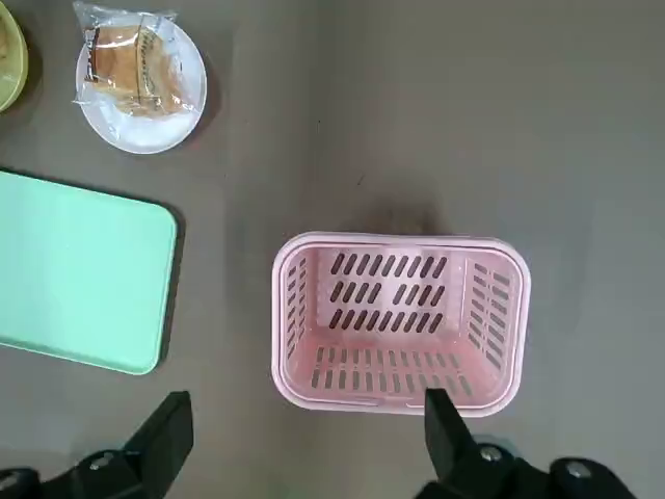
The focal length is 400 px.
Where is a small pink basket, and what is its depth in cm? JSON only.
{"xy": [384, 317], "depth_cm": 59.1}
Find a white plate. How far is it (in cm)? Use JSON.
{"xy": [139, 135], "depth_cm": 56.7}
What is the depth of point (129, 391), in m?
0.630
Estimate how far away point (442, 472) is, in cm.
11.5
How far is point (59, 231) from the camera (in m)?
0.596
